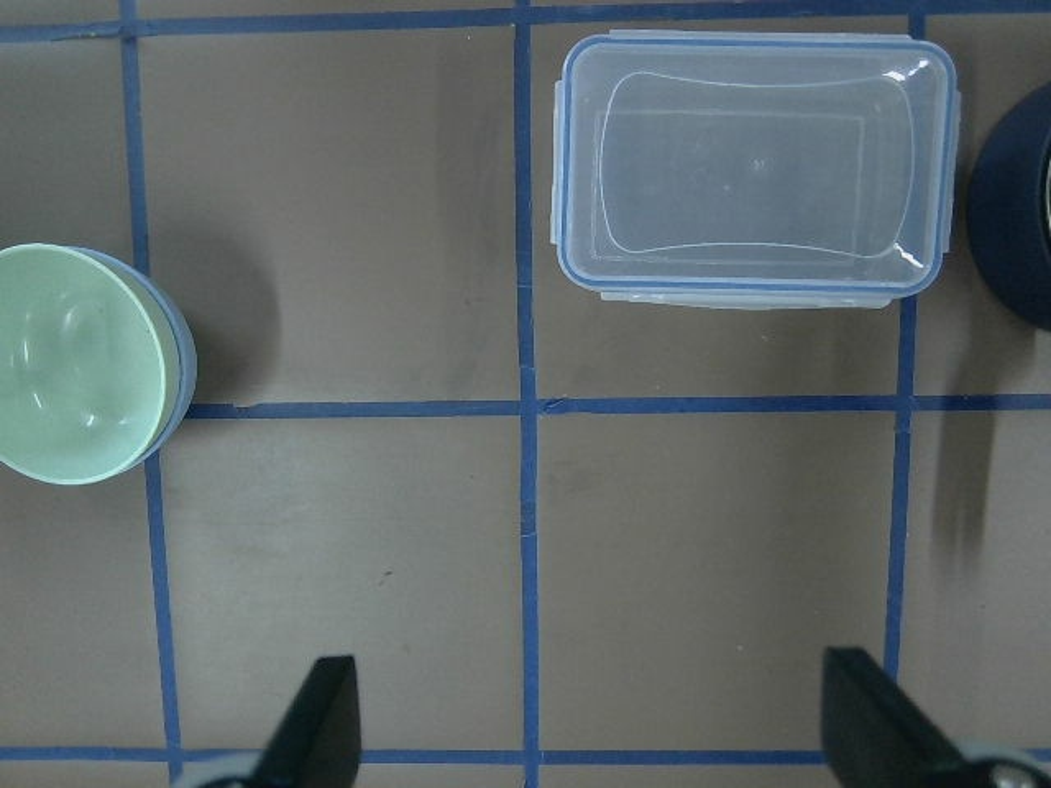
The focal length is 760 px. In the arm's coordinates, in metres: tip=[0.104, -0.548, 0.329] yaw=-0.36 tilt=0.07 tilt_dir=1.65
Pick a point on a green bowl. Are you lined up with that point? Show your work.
Green bowl: at (89, 353)
Spot straight below the gripper: (564, 456)
Error right in the image ≈ -0.298 m
Error up in the image ≈ 0.071 m
Image right, in the arm's axes = (cos(yaw), sin(yaw)) = (cos(-0.36), sin(-0.36)) = (0.936, -0.352)
Image up, in the arm's axes = (-sin(yaw), cos(yaw)) = (0.352, 0.936)
Move = error right * image right + error up * image up = -0.298 * (0.936, -0.352) + 0.071 * (0.352, 0.936) = (-0.254, 0.171) m
New position = tip + move = (0.104, -0.548) + (-0.254, 0.171) = (-0.150, -0.377) m
Length of the move = sqrt((-0.254)^2 + 0.171^2) = 0.306 m
Lined up (within 0.02 m)? 0.306 >= 0.02, so no
